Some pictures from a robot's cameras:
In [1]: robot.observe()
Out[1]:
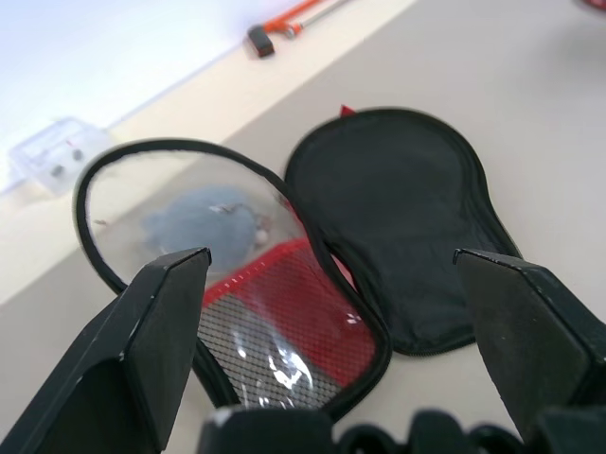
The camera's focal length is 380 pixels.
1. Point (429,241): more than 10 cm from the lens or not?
yes
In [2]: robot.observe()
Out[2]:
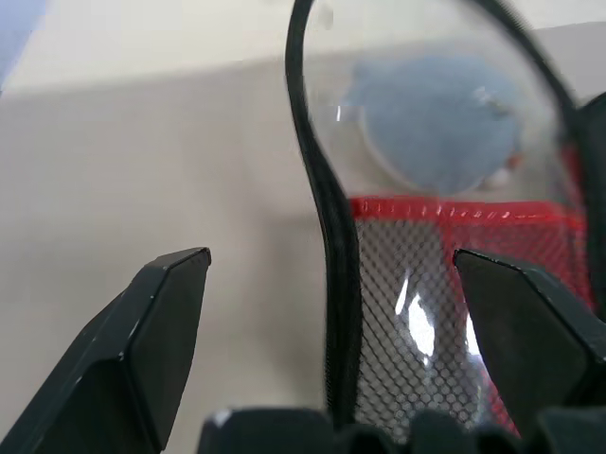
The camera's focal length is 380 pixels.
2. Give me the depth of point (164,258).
8 cm
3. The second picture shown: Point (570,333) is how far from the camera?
6 cm
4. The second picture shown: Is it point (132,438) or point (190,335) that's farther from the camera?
point (190,335)
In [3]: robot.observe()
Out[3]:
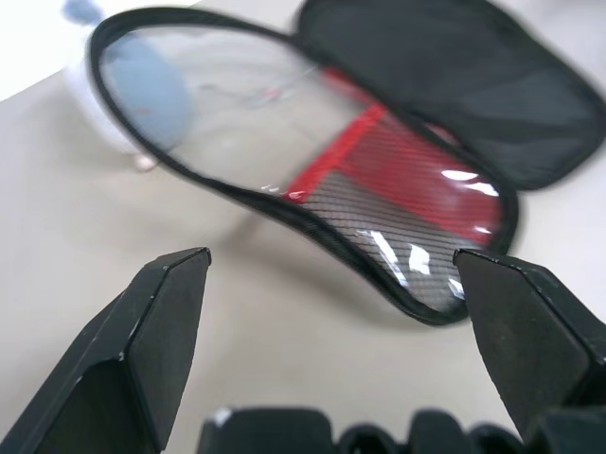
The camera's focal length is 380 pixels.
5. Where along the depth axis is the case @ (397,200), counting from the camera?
21 cm
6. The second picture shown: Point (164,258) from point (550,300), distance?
8 cm
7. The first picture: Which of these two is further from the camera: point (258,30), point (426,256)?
point (258,30)
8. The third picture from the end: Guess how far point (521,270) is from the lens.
8 cm
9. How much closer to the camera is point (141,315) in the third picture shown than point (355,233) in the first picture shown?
23 cm
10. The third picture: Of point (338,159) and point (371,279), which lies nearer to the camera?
point (371,279)
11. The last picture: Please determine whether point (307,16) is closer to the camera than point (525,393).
no
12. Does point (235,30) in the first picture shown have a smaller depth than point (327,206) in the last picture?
no
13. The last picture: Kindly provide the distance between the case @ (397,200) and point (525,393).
15 cm
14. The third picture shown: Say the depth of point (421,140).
24 cm
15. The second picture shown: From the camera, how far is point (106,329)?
6 cm
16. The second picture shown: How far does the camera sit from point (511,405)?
8 cm
